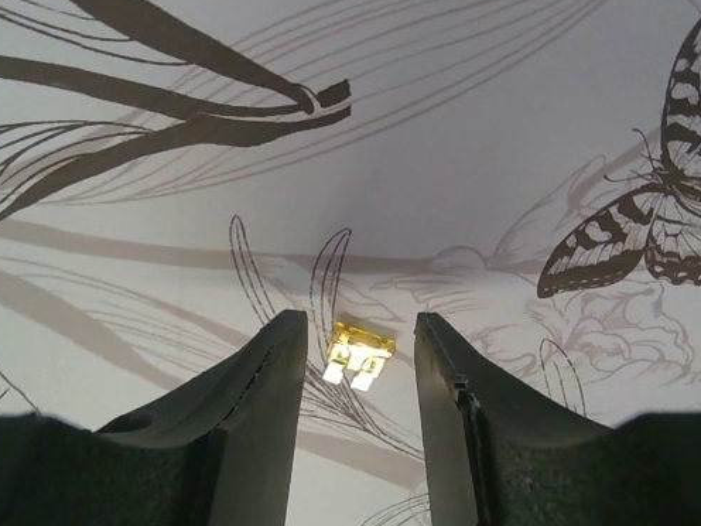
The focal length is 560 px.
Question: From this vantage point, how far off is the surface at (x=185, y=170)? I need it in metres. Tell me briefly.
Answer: The surface at (x=185, y=170) sits 0.151 meters from the camera.

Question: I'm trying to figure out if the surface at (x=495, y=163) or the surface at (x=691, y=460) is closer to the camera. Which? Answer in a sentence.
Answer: Looking at the surface at (x=495, y=163) and the surface at (x=691, y=460), the camera sits closer to the surface at (x=691, y=460).

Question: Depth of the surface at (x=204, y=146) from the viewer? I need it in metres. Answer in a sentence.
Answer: The camera's distance to the surface at (x=204, y=146) comes out to 0.149 meters.

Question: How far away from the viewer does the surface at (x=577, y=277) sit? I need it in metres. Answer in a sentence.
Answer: The surface at (x=577, y=277) has a depth from the camera of 0.163 meters.

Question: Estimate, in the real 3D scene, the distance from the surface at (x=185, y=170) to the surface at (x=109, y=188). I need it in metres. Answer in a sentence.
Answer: The Euclidean distance from the surface at (x=185, y=170) to the surface at (x=109, y=188) measures 0.021 meters.

